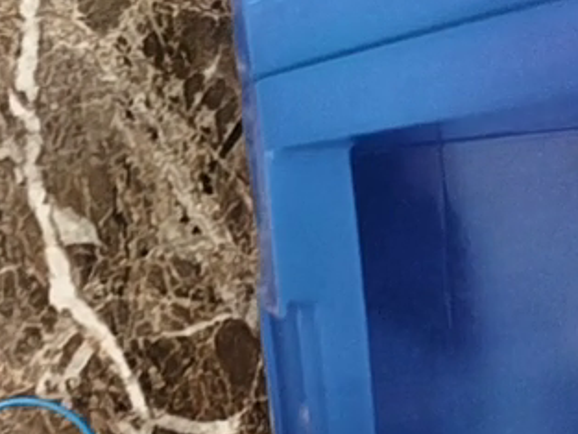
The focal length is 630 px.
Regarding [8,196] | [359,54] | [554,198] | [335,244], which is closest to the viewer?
[359,54]

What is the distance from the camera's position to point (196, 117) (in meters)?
0.157

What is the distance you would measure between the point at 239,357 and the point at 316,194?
7.1cm

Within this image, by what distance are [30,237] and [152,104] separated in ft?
0.151

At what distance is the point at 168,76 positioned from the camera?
15.5cm

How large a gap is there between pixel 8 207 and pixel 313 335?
8.8 centimetres

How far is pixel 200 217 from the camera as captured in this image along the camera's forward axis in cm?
15.8

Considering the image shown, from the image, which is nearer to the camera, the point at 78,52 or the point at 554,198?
the point at 78,52

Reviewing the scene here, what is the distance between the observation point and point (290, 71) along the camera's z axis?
0.098 m

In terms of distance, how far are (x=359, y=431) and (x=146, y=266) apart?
72 mm

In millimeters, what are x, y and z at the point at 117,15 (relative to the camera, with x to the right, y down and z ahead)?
(-44, -51, 152)

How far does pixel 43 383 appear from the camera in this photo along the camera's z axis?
0.503 feet

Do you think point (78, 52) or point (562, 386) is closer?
point (78, 52)

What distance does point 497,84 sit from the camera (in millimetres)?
72

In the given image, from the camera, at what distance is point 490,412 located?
17.3cm

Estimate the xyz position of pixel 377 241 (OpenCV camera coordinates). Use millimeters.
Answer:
(23, 6, 164)

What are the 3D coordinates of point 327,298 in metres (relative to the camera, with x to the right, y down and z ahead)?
(0.007, 0.014, 0.108)

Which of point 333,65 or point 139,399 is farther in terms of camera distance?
point 139,399

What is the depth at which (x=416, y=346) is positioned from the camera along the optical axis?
0.168 metres

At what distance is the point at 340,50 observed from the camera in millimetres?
90

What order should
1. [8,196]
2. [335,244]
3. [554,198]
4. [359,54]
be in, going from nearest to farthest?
[359,54] → [335,244] → [8,196] → [554,198]

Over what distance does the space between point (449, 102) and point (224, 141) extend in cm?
8.9

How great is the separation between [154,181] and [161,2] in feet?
0.151
